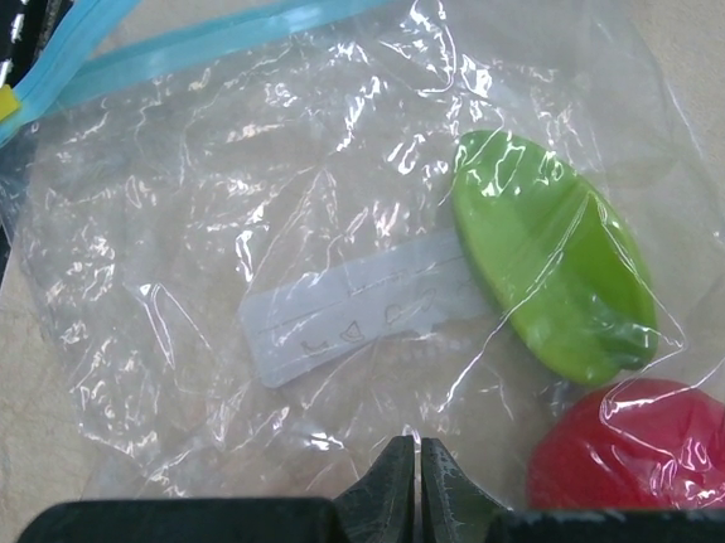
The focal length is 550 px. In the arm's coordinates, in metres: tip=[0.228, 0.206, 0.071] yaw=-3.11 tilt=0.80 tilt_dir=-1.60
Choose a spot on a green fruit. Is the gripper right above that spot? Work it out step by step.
Green fruit: at (547, 240)
Where the gripper would land: (406, 414)
Error right in the picture ≈ 0.041 m
Error up in the picture ≈ 0.059 m
Picture right, in the arm's axes = (cos(yaw), sin(yaw)) = (cos(-3.11), sin(-3.11)) = (-1.000, -0.032)
Picture up, in the arm's axes = (-sin(yaw), cos(yaw)) = (0.032, -1.000)
Move = error right × picture right + error up × picture up = 0.041 × (-1.000, -0.032) + 0.059 × (0.032, -1.000) = (-0.039, -0.060) m
New position = tip + move = (0.228, 0.206) + (-0.039, -0.060) = (0.189, 0.146) m
Length of the move = √((-0.039)² + (-0.060)²) = 0.072 m
Lined up (within 0.02 m)? 0.072 ≥ 0.02, so no
